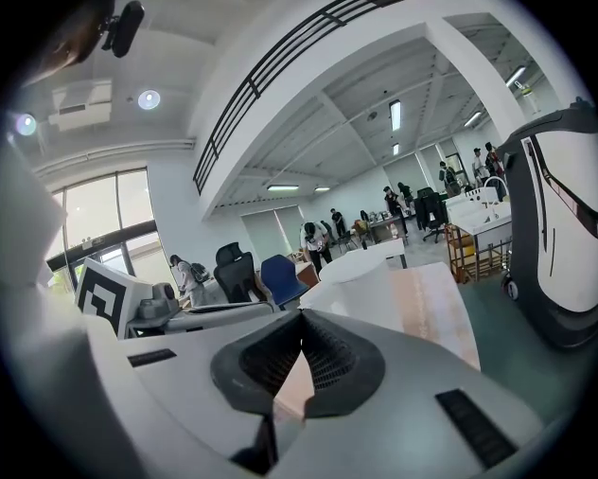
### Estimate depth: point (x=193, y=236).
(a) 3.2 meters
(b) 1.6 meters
a

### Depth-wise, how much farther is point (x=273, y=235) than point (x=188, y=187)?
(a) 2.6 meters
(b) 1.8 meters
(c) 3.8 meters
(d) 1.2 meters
b

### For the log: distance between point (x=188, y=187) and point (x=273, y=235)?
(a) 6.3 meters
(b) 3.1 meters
b

